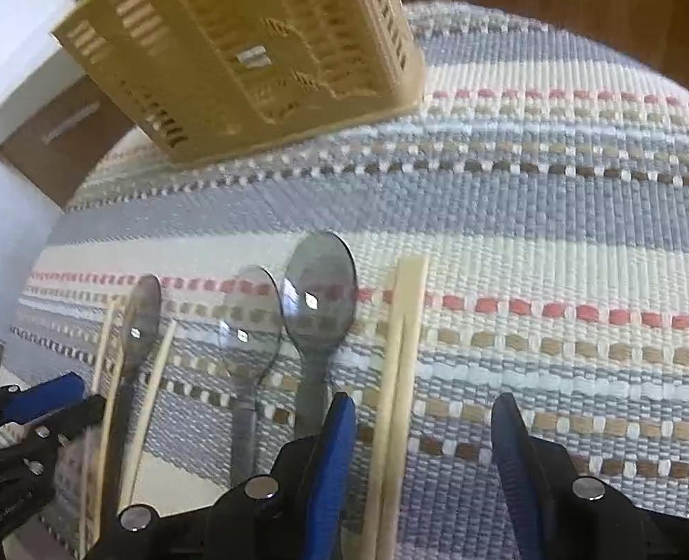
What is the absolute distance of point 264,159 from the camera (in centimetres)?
25.6

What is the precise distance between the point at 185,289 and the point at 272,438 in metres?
0.10

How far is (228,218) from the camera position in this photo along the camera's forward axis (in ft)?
0.80

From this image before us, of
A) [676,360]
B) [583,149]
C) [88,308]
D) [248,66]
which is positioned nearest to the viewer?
[676,360]

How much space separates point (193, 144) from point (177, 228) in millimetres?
57

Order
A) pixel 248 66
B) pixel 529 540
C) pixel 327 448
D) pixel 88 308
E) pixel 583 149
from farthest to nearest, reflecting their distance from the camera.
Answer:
pixel 88 308 → pixel 248 66 → pixel 583 149 → pixel 327 448 → pixel 529 540

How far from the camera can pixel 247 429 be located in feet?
0.58

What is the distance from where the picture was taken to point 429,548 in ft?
0.42

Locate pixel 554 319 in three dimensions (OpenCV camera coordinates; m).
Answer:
(0.078, 0.014, 0.146)

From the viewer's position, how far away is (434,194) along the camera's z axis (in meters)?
0.19

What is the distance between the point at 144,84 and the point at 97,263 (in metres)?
0.14

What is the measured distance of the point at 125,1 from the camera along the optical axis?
0.16 meters

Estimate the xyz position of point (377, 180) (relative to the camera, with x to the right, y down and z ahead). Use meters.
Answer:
(0.015, -0.050, 0.211)

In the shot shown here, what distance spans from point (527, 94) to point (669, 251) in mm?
116

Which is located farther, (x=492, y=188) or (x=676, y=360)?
(x=492, y=188)

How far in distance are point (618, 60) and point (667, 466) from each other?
22.1cm

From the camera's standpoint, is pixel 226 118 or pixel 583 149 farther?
pixel 226 118

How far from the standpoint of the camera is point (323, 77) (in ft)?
0.69

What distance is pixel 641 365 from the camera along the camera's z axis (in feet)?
0.41

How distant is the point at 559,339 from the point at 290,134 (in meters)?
0.19

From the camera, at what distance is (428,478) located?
0.14 m

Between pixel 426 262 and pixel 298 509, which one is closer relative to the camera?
pixel 298 509

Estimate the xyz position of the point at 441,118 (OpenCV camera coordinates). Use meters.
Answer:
(0.049, -0.088, 0.216)
